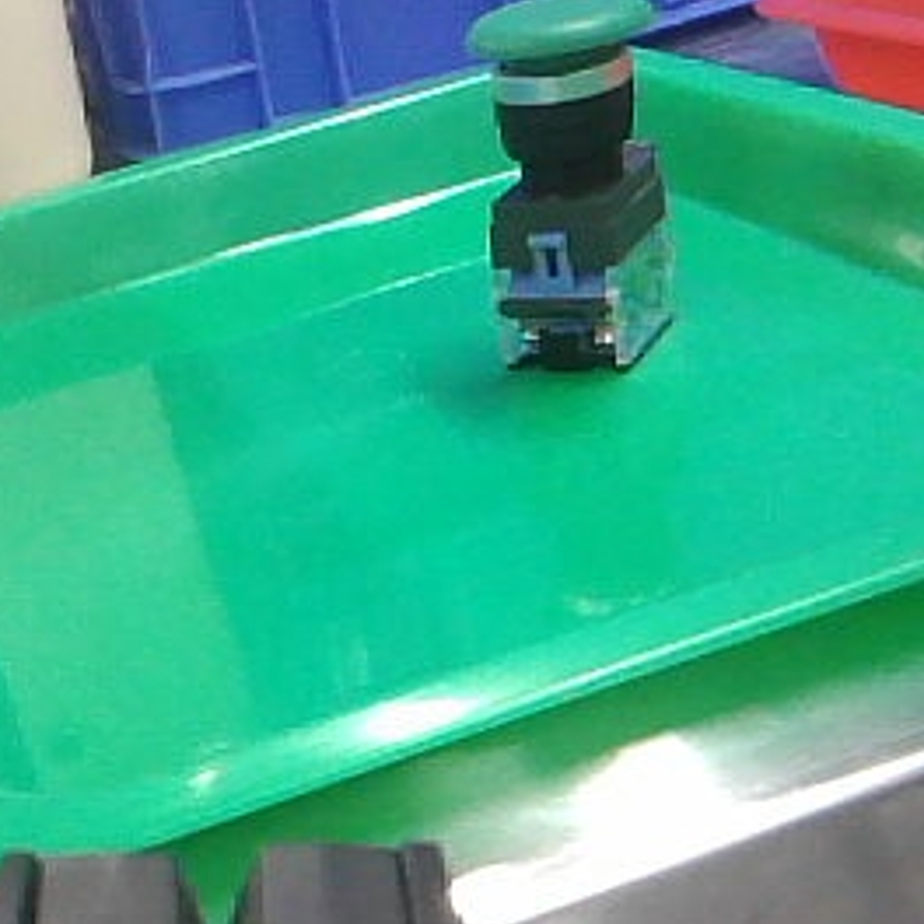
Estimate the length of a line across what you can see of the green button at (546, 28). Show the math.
Actual size ≈ 3.8 cm
Endpoints: (466, 41), (653, 12)
Size in pixels = √((653 − 466)² + (41 − 12)²) = 189 px
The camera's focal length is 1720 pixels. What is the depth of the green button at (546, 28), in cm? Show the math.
Depth = focal length × actual size ÷ size in pixels = 1720 × 3.8 ÷ 189 = 34.6 cm
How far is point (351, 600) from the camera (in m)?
0.318
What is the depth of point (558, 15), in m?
0.356
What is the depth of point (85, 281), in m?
0.501
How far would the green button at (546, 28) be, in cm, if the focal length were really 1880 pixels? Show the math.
Depth = focal length × actual size ÷ size in pixels = 1880 × 3.8 ÷ 189 = 37.8 cm
